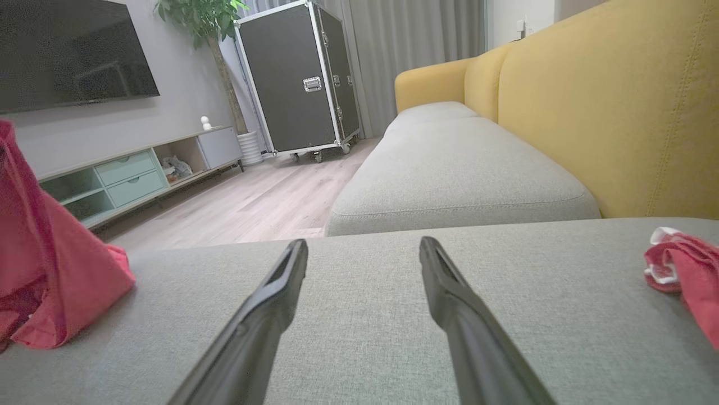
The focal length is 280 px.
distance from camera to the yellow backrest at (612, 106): 0.49 m.
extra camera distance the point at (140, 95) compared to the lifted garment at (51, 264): 1.92 m.
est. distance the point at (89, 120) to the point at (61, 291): 2.45 m.
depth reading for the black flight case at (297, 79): 2.41 m.
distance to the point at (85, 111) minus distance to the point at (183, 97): -0.81 m.
